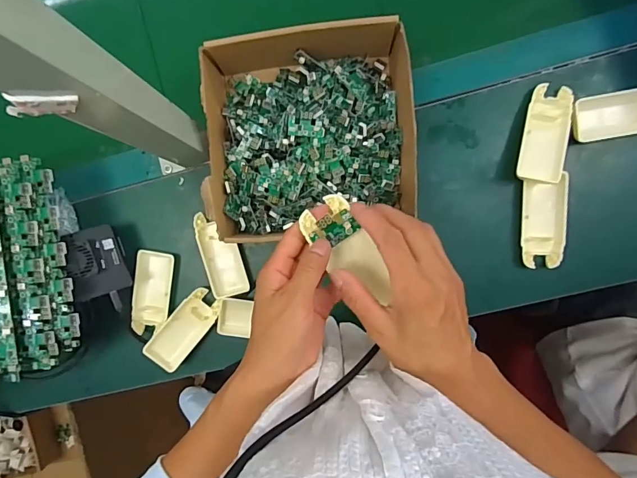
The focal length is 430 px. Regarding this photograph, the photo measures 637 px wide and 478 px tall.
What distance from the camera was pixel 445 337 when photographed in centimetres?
28.7

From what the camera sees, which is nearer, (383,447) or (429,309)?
(383,447)

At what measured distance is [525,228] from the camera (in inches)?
19.57

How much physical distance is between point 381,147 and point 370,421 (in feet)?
1.072

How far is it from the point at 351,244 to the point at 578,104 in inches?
12.79

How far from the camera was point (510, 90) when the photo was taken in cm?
50.2

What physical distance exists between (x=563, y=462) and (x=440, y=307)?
13.9 centimetres

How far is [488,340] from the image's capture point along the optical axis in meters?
0.806

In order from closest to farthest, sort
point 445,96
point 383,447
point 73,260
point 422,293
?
1. point 383,447
2. point 422,293
3. point 73,260
4. point 445,96

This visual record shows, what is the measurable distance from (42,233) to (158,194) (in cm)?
13.5

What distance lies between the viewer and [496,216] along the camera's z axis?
50.9cm

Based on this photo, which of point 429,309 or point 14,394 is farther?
point 14,394

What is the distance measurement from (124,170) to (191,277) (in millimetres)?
158

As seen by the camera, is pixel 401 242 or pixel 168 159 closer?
pixel 401 242

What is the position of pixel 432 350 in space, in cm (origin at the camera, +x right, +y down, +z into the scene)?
(7.6, 7.5, 28.5)

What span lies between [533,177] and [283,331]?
1.123 ft

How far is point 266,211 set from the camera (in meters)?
0.481

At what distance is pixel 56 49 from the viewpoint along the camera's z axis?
8.91 inches

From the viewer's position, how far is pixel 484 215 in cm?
51.3

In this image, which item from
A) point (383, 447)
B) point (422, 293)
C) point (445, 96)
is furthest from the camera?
point (445, 96)

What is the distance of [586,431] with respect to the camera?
2.026 ft

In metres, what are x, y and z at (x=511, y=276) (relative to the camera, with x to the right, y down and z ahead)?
(0.223, 0.045, 0.508)

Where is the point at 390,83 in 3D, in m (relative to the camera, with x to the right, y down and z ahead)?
(0.079, -0.171, 0.495)
